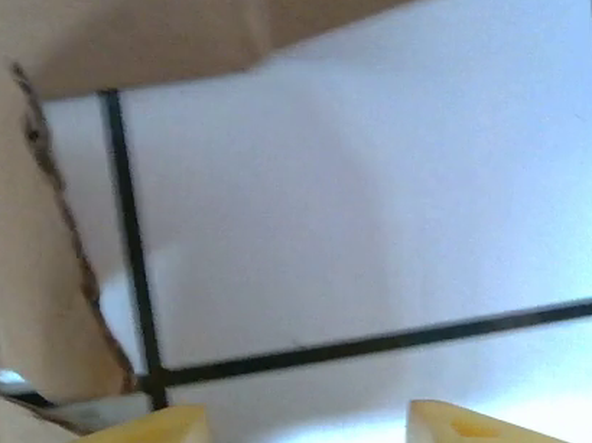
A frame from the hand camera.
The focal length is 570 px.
> Is the gap between the camera and the spot at pixel <169, 310> smaller than 0.04 metres? Yes or no?
No.
> How far is the spot at pixel <267, 368> from me, looking through this camera (metres)? Round it.
~0.11 metres.
> What's the range from the camera to the spot at pixel <36, 284> (metres)? Round it.
~0.11 metres.
> Could you estimate how far the spot at pixel <160, 162> is from the camera (metres)? Round it.
~0.11 metres.
